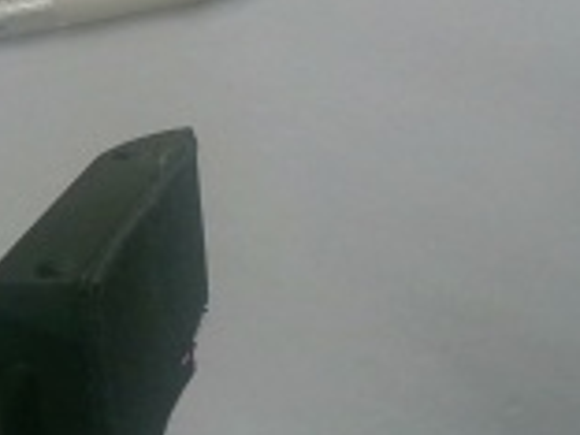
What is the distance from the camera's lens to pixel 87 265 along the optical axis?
7.4 cm

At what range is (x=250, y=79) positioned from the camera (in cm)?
20.1

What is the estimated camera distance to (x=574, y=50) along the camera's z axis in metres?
0.18

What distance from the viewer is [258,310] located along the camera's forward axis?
16.9cm

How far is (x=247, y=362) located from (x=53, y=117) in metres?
0.09

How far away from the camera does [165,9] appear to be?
8.69 inches

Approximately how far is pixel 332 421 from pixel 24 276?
3.64 inches

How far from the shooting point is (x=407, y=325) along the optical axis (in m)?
0.16

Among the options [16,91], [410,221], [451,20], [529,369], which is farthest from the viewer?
[16,91]

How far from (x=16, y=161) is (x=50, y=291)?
141mm

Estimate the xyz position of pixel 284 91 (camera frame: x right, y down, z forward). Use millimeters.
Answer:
(-1, -31, 197)

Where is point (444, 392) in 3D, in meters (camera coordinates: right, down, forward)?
(0.029, 0.033, 0.151)

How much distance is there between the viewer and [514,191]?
0.17m

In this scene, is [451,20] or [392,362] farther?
[451,20]

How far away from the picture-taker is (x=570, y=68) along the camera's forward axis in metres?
0.18

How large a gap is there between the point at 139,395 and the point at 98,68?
0.488 ft

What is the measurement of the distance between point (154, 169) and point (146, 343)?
0.02m

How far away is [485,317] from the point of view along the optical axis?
0.512 ft

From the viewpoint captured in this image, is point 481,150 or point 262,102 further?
point 262,102

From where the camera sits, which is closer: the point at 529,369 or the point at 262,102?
the point at 529,369

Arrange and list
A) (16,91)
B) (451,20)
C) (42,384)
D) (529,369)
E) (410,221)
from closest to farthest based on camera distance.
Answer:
1. (42,384)
2. (529,369)
3. (410,221)
4. (451,20)
5. (16,91)

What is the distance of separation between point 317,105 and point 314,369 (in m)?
0.07

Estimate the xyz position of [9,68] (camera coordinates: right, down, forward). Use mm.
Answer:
(-73, -39, 222)
